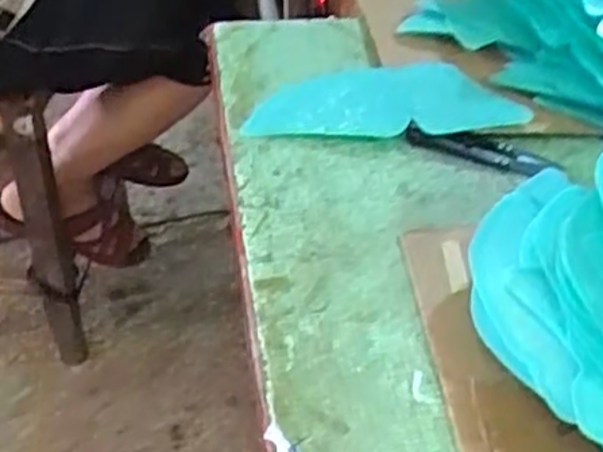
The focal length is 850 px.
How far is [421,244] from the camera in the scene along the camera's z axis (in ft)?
1.550

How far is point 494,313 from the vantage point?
0.401 m

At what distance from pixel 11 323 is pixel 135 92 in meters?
0.510

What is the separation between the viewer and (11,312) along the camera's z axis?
1395mm

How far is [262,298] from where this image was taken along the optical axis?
443mm

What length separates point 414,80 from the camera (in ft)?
1.854

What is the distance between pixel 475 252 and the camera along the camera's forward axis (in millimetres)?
427

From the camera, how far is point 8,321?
1396 mm

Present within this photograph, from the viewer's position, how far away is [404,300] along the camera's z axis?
0.439 metres

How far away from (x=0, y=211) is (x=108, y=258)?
15.9 cm

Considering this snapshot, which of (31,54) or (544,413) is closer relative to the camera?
(544,413)

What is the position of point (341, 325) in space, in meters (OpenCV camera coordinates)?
(0.020, 0.050, 0.431)

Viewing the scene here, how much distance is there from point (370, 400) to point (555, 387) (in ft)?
0.282

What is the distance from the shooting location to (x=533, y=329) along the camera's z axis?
15.11 inches

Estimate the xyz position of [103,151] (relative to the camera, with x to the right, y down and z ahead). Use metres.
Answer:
(-0.264, -0.099, 1.150)

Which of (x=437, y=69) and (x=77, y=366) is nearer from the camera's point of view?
(x=437, y=69)

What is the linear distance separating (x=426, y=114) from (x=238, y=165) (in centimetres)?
12.5

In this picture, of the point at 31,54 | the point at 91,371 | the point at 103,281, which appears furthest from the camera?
the point at 103,281

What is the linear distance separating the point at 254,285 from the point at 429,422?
119 millimetres

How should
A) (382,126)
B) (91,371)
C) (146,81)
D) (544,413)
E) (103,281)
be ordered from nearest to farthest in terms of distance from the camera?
1. (544,413)
2. (382,126)
3. (146,81)
4. (91,371)
5. (103,281)

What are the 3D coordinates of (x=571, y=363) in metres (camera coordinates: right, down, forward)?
(0.116, 0.059, 0.361)

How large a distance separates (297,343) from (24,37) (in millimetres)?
684

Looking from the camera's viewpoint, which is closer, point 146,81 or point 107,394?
point 146,81
